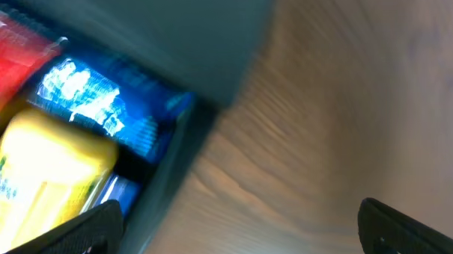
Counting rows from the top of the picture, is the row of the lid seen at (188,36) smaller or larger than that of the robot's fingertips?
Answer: The row number is smaller for the lid seen at (188,36).
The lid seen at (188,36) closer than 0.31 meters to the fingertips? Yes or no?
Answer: yes
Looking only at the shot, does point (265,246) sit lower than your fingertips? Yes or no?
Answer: Yes.
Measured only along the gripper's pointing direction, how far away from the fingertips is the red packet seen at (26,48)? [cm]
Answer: The red packet seen at (26,48) is 3.6 centimeters ahead.
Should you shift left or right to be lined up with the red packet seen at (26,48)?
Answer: For the red packet seen at (26,48), it's left.
